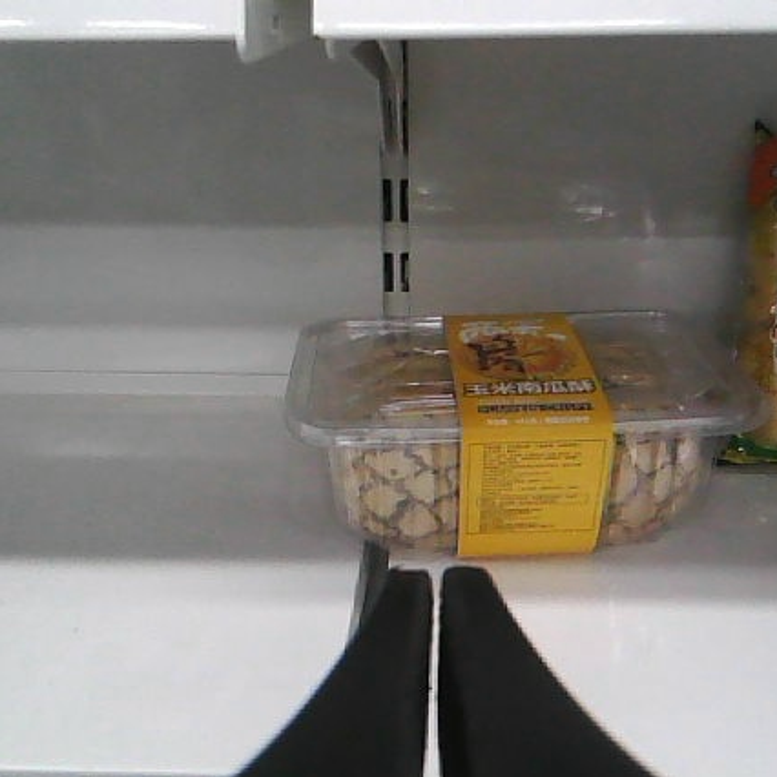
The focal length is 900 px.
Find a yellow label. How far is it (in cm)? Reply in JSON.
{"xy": [533, 405], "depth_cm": 43.3}
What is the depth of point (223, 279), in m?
0.63
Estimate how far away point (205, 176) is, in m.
0.60
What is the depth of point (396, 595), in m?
0.11
